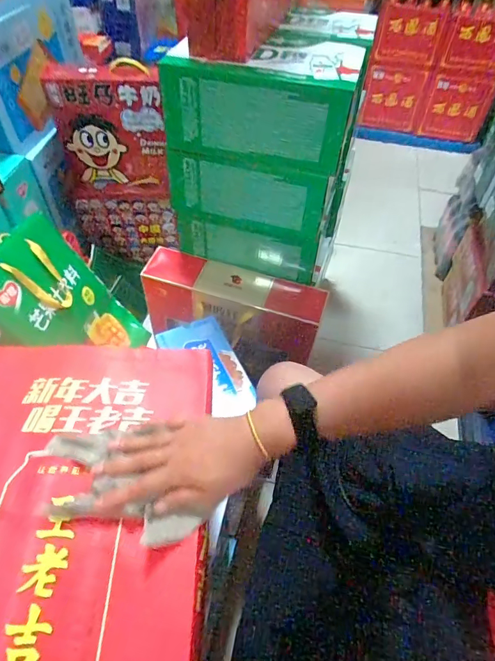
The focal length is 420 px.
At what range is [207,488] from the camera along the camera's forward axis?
41.6cm

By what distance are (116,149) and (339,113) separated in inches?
24.84

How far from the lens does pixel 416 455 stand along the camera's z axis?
15.38 inches

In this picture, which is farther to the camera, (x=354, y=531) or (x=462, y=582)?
(x=354, y=531)

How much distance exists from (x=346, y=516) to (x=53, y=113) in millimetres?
1059

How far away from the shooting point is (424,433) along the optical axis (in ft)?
1.277

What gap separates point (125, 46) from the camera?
1.908 meters

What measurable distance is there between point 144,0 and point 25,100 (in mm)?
1331

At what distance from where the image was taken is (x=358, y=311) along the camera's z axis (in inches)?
60.64

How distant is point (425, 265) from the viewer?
151.6cm

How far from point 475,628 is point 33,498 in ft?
1.363

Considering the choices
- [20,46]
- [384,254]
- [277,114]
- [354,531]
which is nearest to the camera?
[354,531]

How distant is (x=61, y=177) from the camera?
1.074 m

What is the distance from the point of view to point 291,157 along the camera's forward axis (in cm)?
76.0

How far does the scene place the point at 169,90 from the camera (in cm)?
73.1

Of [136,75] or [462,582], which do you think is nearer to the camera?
[462,582]

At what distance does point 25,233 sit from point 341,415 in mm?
825

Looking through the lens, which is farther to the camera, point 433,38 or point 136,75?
point 433,38

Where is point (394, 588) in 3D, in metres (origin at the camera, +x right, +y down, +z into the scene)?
(0.129, 0.226, 0.363)

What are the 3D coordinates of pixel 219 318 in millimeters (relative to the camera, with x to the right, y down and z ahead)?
(-66, -29, 996)

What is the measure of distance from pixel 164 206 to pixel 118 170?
15.0cm

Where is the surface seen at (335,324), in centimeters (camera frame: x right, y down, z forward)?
(29.8, -1.9, 140.9)

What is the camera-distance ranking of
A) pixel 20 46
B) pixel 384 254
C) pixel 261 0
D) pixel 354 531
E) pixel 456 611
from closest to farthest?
pixel 456 611
pixel 354 531
pixel 261 0
pixel 20 46
pixel 384 254
